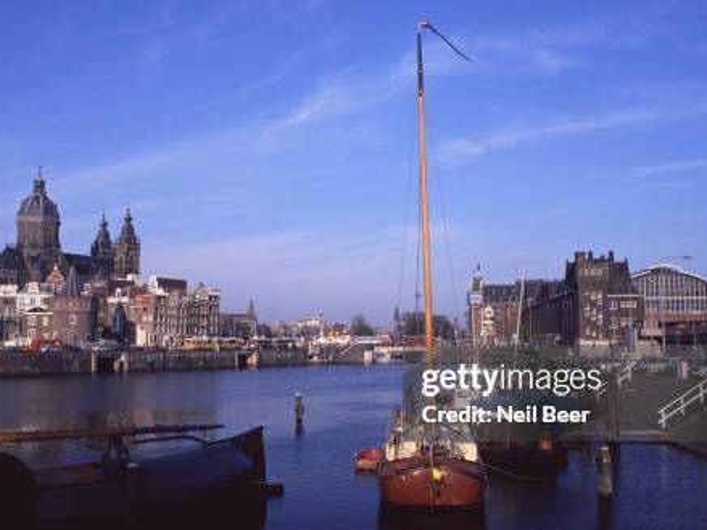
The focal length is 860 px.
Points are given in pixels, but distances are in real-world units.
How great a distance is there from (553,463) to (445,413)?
6.91 m

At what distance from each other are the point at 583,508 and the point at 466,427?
5.43 meters

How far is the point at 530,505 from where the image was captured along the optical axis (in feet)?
113

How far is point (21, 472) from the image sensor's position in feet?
82.6

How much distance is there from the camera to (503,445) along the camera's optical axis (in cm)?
4071

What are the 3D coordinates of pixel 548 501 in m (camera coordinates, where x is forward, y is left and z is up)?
(34.93, -7.87, -9.58)

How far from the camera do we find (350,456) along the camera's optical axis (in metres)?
48.5

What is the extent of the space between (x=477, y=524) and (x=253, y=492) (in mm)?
9679

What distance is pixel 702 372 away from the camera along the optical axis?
193ft

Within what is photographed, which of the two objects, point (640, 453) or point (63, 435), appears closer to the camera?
point (63, 435)

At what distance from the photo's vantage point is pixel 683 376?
61.9m

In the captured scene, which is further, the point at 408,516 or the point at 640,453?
the point at 640,453

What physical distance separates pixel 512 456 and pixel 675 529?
976 cm

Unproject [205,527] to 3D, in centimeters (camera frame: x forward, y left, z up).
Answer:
(3086, 540, -956)

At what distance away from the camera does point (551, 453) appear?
130 ft

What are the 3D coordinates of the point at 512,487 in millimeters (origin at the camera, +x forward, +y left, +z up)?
(37580, -6934, -9691)

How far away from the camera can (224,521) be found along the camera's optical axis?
31689mm

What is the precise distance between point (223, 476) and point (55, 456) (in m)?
14.2

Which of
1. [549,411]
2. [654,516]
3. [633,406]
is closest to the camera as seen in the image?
[654,516]

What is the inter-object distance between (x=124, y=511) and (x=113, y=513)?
39 centimetres

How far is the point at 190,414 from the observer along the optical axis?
76.1 metres

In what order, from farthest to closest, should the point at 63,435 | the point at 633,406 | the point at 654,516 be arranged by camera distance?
the point at 633,406
the point at 654,516
the point at 63,435

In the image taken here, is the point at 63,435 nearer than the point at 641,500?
Yes
